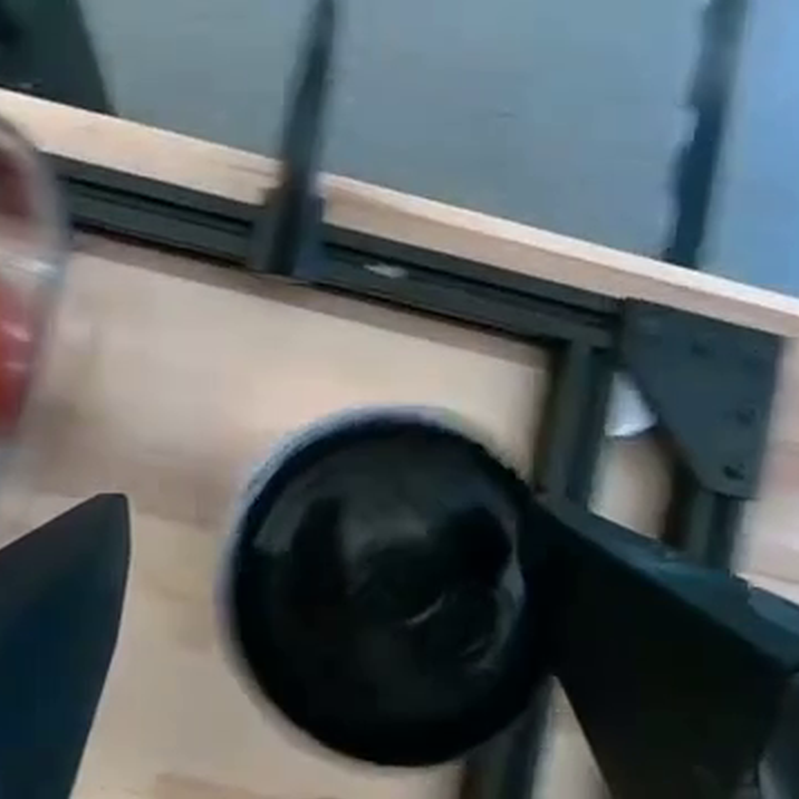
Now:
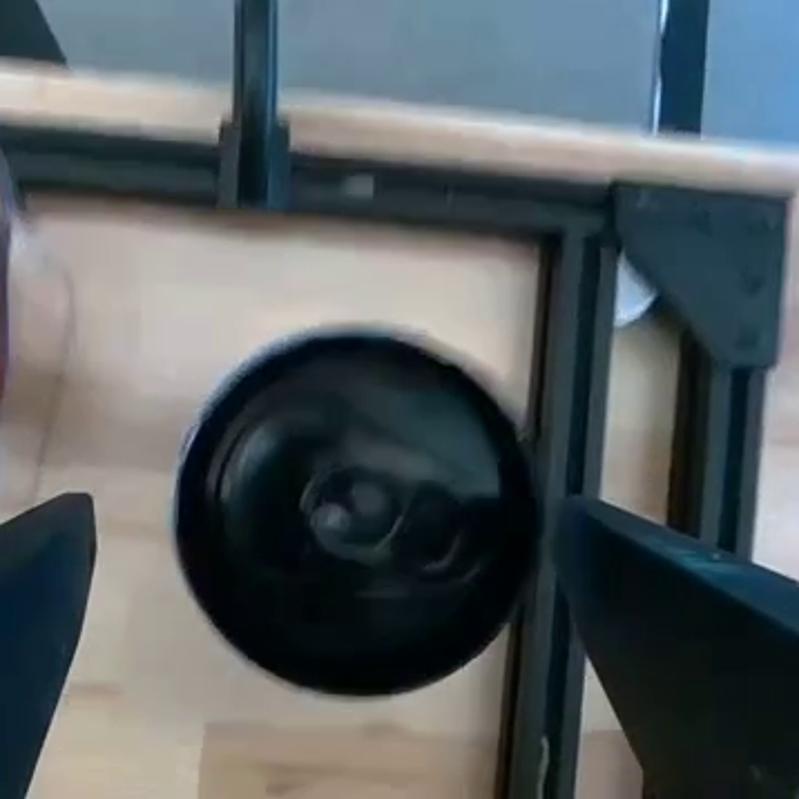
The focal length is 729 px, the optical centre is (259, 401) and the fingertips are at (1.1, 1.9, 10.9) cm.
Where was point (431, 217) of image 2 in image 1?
[448, 308]
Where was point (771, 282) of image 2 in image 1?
[758, 418]
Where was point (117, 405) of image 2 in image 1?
[122, 440]
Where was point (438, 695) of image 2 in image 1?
[397, 785]
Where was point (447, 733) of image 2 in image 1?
out of view
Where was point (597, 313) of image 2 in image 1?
[594, 423]
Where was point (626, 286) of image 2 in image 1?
[626, 403]
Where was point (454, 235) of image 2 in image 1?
[465, 328]
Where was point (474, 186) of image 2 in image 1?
[492, 285]
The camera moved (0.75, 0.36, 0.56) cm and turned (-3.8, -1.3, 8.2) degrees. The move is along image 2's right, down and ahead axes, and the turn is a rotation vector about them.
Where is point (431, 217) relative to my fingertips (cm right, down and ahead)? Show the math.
Match in image 1: (448, 308)
Lens distortion: small
With the camera's turn undone = (448, 308) rotated by (3.8, 1.3, -8.2) degrees = (449, 230)
Disparity in x = 449 - 431 = 18 px
Pixels from centre = 449 - 259 = 190 px
Depth = (focal length * move right - pixels from centre * move ahead) / disparity = (729 * 0.75 - 190 * 0.56) / 18 = (546.75 - 106.4) / 18 = 440.35 / 18 = 24.5 cm
Right of the camera = (x - centre x) * depth / focal length = (431 - 259) * 24.5 / 729 = 5.8 cm
Down from the camera = (y - centre y) * depth / focal length = (217 - 401) * 24.5 / 729 = -6.2 cm
Offset = (right, down, depth) - fingertips = (5.8, -6.2, 24.5) - (1.1, 1.9, 10.9) = (4.7, -8.1, 13.6) cm
Between the fingers? no
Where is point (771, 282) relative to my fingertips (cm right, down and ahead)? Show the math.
Match in image 1: (758, 418)
Lens distortion: small
With the camera's turn undone = (758, 418) rotated by (3.8, 1.3, -8.2) degrees = (778, 296)
Disparity in y = 296 - 282 = 14 px
Pixels from centre = 296 - 401 = -105 px
Depth = (focal length * move down - pixels from centre * move ahead) / disparity = (729 * 0.36 - (-105) * 0.56) / 14 = (262.44 - (-58.8)) / 14 = 321.24 / 14 = 22.9 cm
Right of the camera ~ 16.3 cm
Down from the camera ~ -3.8 cm
Offset = (right, down, depth) - fingertips = (16.3, -3.8, 22.9) - (1.1, 1.9, 10.9) = (15.2, -5.7, 12.0) cm
Between the fingers? no
